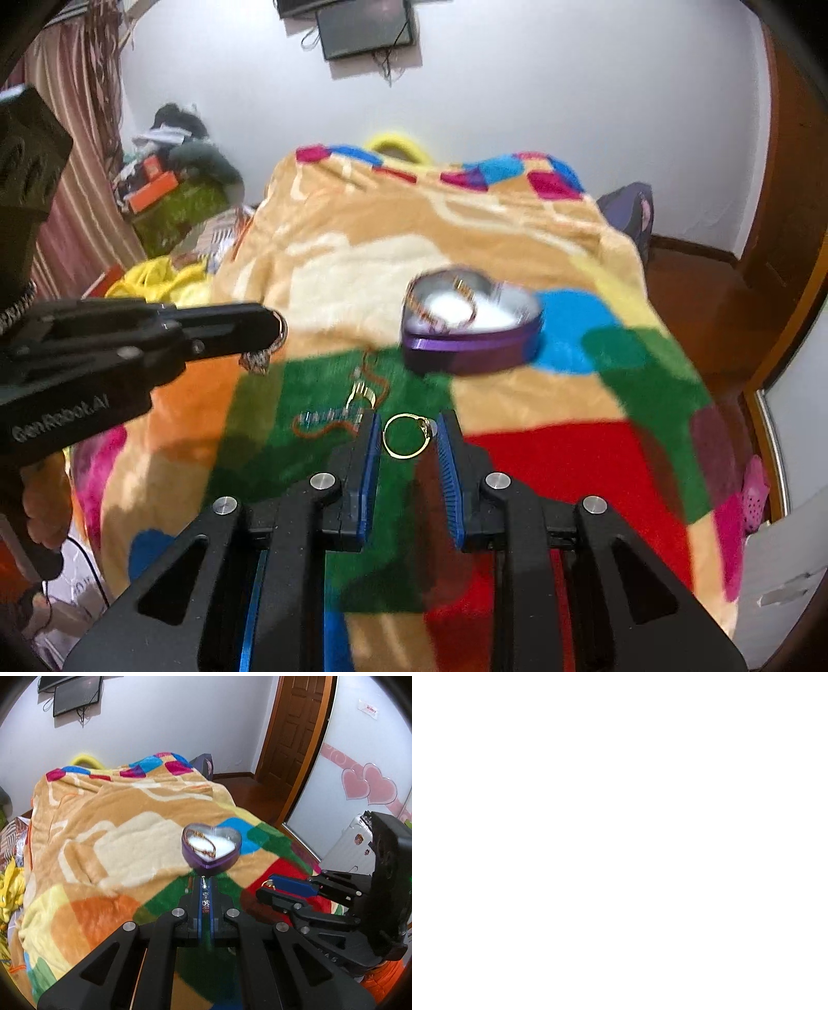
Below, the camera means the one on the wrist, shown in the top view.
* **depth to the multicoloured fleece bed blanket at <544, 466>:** 15 cm
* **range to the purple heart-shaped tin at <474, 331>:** 19 cm
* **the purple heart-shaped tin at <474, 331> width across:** 9 cm
